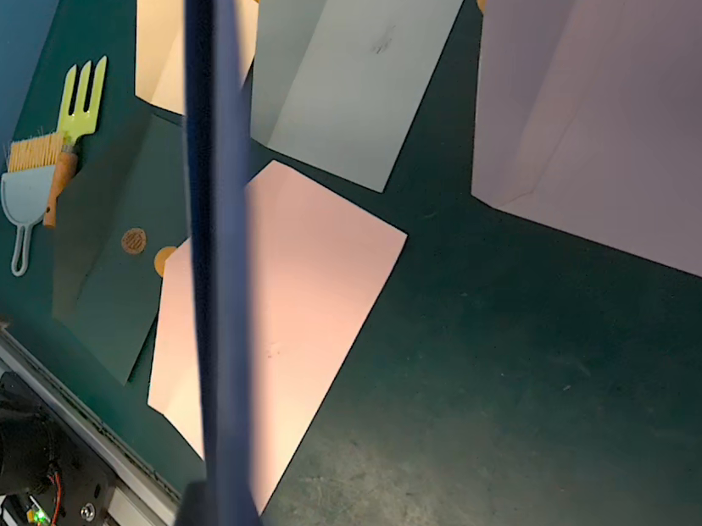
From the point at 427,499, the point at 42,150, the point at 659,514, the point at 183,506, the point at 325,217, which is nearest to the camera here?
the point at 183,506

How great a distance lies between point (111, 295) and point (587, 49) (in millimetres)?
426

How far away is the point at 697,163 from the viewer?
1.172 ft

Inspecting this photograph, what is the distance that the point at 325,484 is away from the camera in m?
0.41

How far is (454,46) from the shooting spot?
42.2 cm

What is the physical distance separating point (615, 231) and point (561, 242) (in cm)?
2.6

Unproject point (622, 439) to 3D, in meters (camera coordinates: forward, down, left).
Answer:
(0.353, 0.081, -0.131)

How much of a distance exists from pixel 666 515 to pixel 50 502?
1.511ft

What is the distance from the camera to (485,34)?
36.9 centimetres

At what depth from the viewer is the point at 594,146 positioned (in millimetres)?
377

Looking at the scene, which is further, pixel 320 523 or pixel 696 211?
pixel 320 523

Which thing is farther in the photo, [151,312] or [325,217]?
[151,312]

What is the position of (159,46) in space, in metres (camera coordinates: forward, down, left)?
(0.536, -0.206, 0.192)

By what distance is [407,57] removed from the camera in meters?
0.43

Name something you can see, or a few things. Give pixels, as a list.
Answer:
- envelope [212,70]

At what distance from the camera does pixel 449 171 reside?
1.348ft

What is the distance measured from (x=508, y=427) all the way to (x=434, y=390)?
0.142 feet

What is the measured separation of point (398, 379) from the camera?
0.40 m
